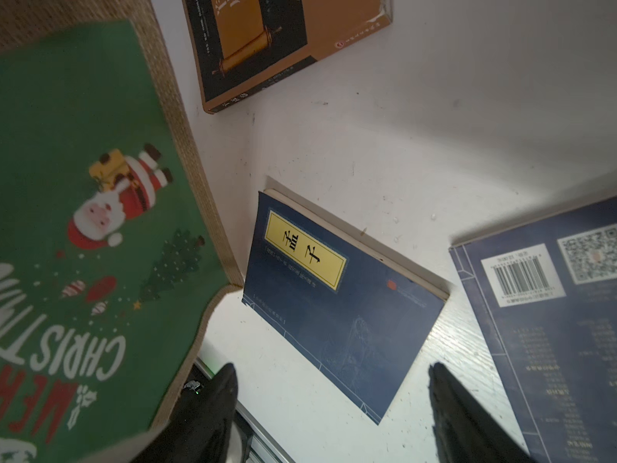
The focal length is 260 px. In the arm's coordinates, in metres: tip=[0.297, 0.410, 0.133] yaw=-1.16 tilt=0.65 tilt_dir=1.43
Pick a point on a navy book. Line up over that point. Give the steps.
Navy book: at (586, 285)
Spot straight below the gripper: (419, 284)
Offset right in the picture ≈ 0.087 m
Offset up in the picture ≈ 0.017 m
Picture right, in the arm's axes = (cos(yaw), sin(yaw)) = (cos(-1.16), sin(-1.16)) = (0.399, -0.917)
Picture up, in the arm's axes = (-sin(yaw), cos(yaw)) = (0.917, 0.399)
Move = offset right × picture right + offset up × picture up = 0.087 × (0.399, -0.917) + 0.017 × (0.917, 0.399) = (0.050, -0.073) m
Target = tip + move = (0.297, 0.410) + (0.050, -0.073) = (0.347, 0.337) m
Length of the move = √(0.050² + (-0.073)²) = 0.088 m
Already lined up (within 0.02 m)? 0.088 ≥ 0.02, so no
